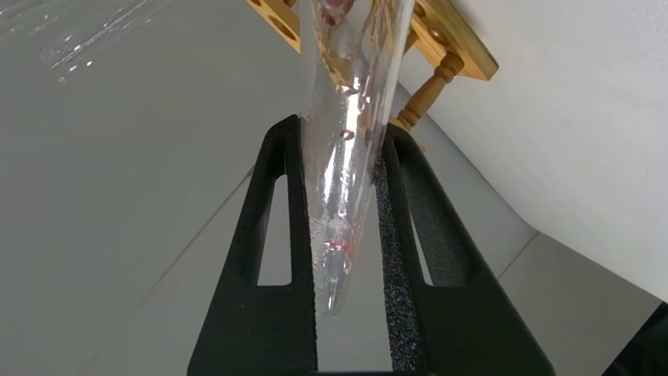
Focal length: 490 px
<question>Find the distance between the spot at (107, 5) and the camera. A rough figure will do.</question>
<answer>18 in.</answer>
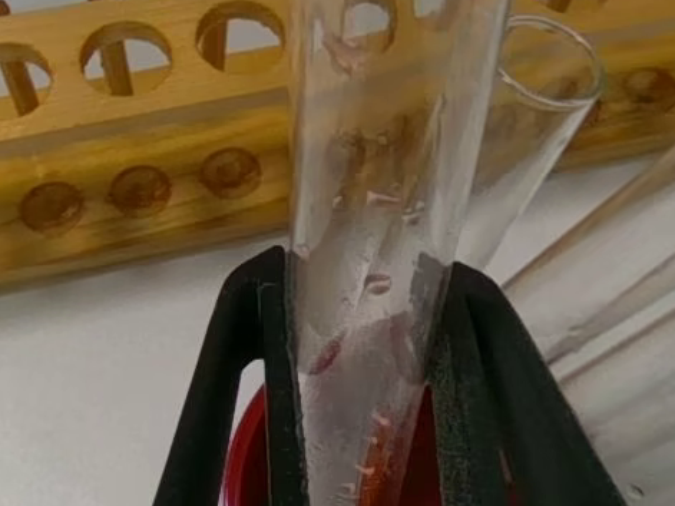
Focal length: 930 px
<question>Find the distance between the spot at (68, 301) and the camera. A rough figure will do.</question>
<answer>12 in.</answer>
